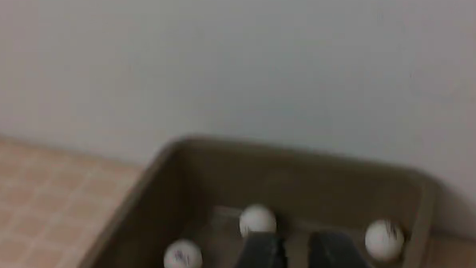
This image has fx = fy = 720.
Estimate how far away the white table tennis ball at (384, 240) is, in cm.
66.7
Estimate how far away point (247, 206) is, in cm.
78.4
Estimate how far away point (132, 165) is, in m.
0.877
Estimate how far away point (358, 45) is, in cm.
63.6
